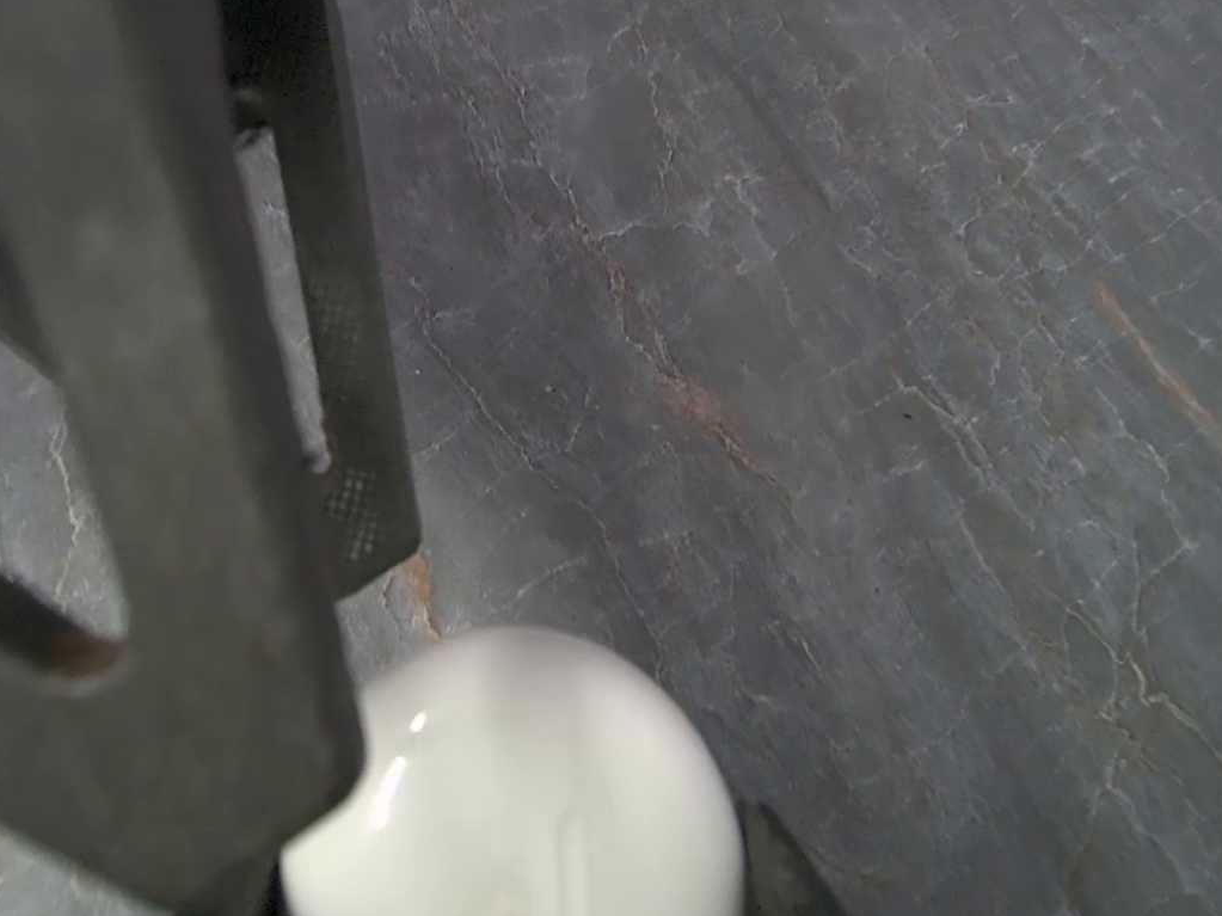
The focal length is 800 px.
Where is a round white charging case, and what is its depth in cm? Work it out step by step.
Position in the image: (516, 871)
Endpoints: (282, 883), (743, 883)
Apparent size = 743 - 282 = 461 px
Physical size ≈ 4.7 cm
Distance from the camera = focal length × physical size / apparent size = 800 × 4.7 / 461 = 8.2 cm
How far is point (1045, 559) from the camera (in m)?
0.25
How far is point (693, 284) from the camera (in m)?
0.27
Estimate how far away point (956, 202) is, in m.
0.30
